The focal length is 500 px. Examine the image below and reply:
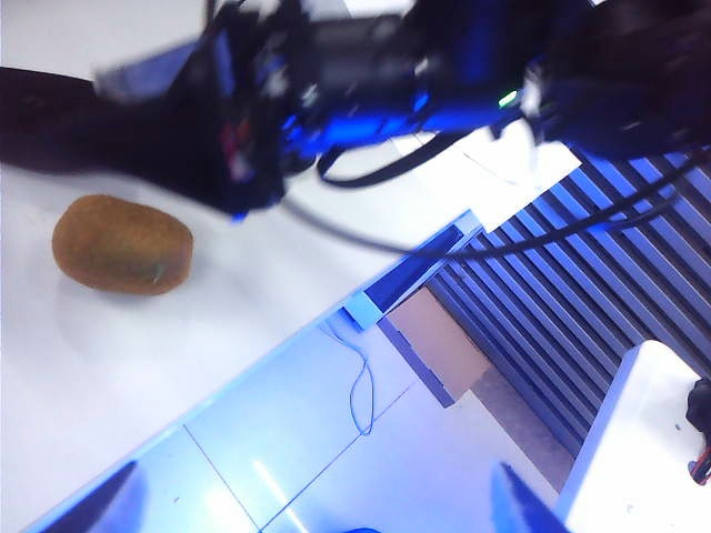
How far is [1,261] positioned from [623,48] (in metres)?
0.32

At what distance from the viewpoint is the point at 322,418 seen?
109.7 cm

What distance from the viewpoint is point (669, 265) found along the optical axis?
3.130 feet

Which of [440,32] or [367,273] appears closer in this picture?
[440,32]

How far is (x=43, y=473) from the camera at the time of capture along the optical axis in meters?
0.24

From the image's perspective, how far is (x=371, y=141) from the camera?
0.23 m

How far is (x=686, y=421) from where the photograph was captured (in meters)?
0.44

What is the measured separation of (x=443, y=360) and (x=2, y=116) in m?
1.14

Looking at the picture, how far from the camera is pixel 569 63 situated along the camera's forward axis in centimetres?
20.6

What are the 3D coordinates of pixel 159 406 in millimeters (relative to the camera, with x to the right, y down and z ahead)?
(-114, 77, 280)

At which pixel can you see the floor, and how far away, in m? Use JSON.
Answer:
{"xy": [317, 511], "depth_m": 0.997}

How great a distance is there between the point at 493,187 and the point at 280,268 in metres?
0.26

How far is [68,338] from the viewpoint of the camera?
0.911 feet

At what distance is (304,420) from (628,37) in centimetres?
100.1

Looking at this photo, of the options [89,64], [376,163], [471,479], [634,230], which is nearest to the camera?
[89,64]

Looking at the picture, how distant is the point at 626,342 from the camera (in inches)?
42.73

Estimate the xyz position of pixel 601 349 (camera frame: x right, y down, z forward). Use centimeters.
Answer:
(52.9, 18.2, 113.2)

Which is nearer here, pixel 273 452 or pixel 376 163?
pixel 376 163

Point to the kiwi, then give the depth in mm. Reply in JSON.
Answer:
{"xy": [122, 244], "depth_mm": 258}
